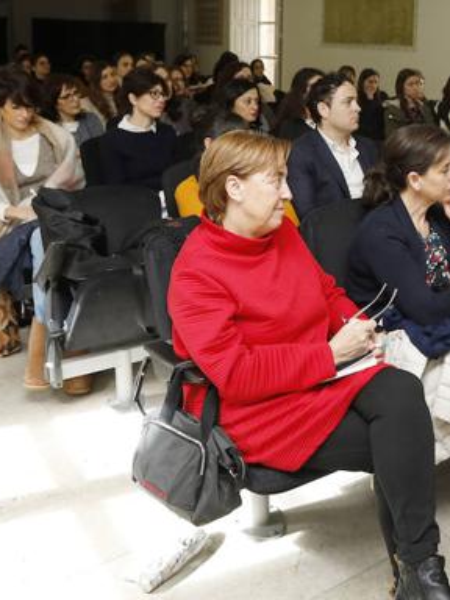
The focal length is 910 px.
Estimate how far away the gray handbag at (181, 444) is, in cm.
200.4
